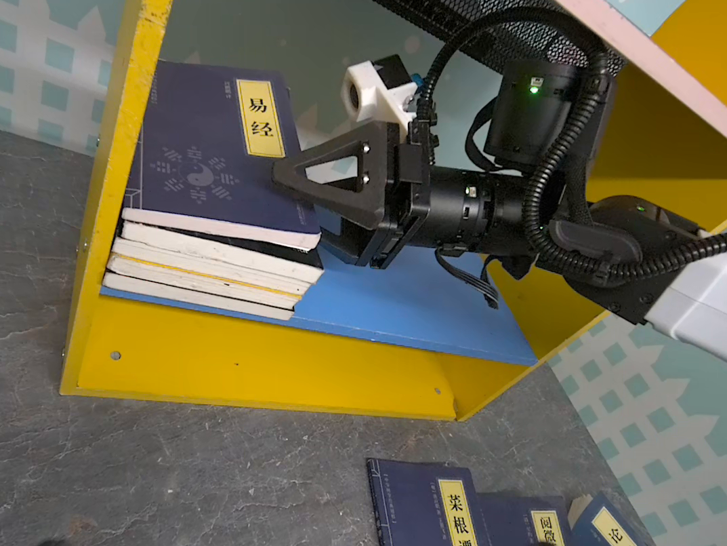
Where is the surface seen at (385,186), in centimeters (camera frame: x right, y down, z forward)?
(1.1, -5.2, 30.6)

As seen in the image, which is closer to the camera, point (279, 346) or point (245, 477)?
point (245, 477)

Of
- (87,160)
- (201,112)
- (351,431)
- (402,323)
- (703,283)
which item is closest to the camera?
(703,283)

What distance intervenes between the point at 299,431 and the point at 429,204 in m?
0.290

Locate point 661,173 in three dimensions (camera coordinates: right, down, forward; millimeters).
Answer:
(291, -90, 514)

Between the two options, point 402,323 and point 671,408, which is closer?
point 402,323

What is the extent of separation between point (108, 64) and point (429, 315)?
48.6 cm

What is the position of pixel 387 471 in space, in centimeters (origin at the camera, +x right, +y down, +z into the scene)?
(2.4, 20.7, 50.0)

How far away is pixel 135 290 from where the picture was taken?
300mm

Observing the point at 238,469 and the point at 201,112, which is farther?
the point at 238,469

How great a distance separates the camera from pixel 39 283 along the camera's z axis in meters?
0.411

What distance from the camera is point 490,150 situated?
1.122 feet

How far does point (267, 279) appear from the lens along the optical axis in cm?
33.1

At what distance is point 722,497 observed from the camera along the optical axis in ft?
2.357

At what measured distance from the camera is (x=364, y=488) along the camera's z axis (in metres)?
0.482

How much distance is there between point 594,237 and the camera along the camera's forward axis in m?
0.313

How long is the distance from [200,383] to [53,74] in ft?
1.354

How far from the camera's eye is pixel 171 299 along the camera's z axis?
0.315 metres

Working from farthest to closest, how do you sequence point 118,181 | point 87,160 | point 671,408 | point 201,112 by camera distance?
point 671,408, point 87,160, point 201,112, point 118,181

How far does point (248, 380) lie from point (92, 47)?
423mm

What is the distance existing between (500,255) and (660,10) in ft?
2.095

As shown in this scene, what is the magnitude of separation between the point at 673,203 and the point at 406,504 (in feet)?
1.272

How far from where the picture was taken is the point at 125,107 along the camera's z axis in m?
0.221
